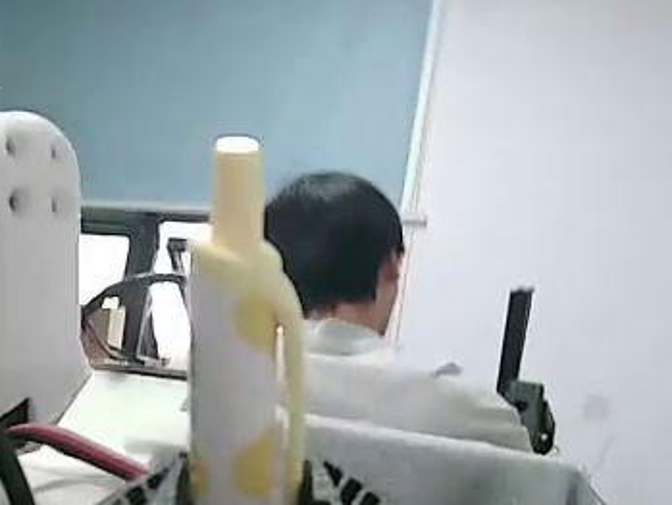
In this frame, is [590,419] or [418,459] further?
[590,419]

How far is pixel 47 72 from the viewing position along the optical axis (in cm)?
297.8

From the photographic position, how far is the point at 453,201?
7.374 ft

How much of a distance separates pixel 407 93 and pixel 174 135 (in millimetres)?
752

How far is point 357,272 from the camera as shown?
0.937 metres

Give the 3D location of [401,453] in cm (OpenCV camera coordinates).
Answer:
(4.7, 14.3, 61.5)

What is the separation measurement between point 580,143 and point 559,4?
1.211ft

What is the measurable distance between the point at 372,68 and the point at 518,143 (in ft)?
1.606

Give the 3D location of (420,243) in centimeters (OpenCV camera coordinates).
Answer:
(21.7, -2.1, 225.5)

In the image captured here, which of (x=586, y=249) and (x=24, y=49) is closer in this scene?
(x=586, y=249)

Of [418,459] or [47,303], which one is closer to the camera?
[47,303]

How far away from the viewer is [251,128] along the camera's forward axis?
2.580 metres

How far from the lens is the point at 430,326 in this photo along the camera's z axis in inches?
86.56

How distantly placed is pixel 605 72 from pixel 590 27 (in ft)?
0.409

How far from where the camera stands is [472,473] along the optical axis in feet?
1.983

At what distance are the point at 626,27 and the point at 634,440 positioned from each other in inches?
38.45

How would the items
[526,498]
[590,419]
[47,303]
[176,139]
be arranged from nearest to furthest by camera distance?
[47,303] < [526,498] < [590,419] < [176,139]

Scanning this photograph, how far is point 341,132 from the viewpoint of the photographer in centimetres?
245.5

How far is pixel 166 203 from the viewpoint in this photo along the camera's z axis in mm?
2651

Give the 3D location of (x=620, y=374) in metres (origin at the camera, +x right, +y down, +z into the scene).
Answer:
(0.645, 0.278, 1.998)

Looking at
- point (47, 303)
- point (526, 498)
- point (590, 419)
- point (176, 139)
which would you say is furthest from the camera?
point (176, 139)

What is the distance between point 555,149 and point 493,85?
0.789ft

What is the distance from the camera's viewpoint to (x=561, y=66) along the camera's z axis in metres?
2.220
